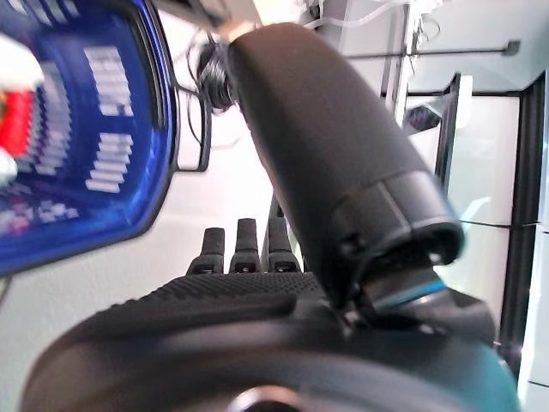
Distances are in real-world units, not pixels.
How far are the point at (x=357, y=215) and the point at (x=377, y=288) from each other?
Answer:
1.7 cm
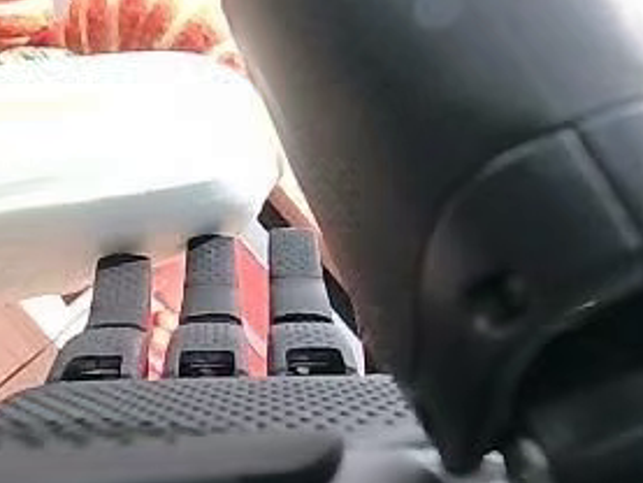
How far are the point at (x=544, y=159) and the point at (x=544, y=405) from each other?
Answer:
2.0 cm
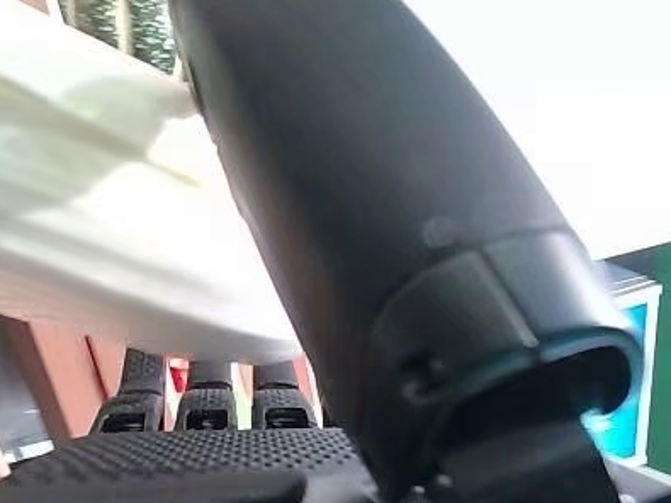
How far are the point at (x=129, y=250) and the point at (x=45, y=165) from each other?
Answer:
2.3 cm
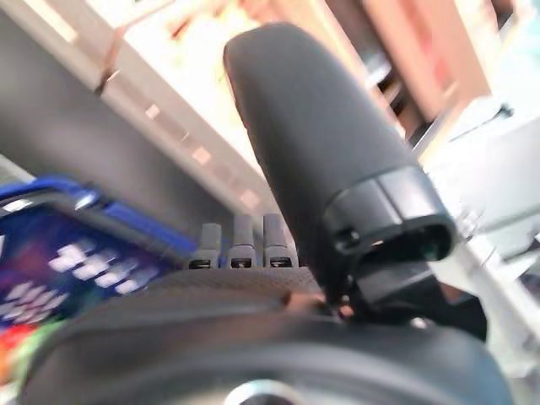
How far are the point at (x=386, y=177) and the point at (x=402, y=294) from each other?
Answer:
2.5 cm
